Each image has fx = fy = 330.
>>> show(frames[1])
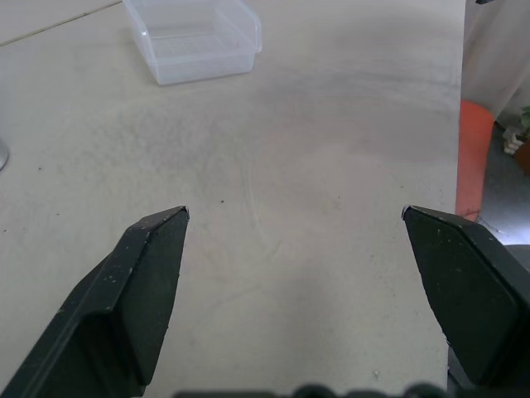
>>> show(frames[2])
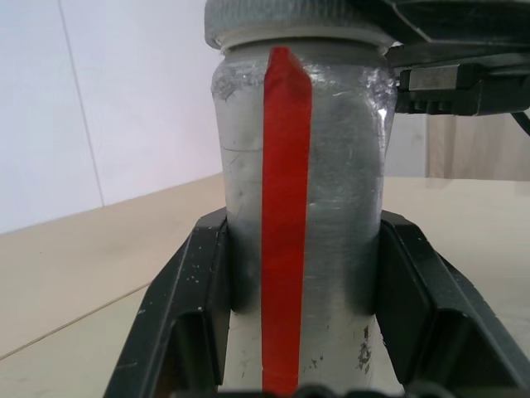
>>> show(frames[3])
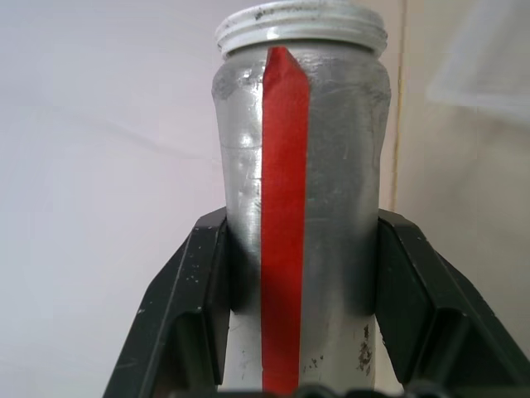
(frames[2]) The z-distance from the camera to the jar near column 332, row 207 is 6.9 cm.
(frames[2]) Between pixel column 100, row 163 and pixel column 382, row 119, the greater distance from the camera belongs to pixel column 100, row 163.
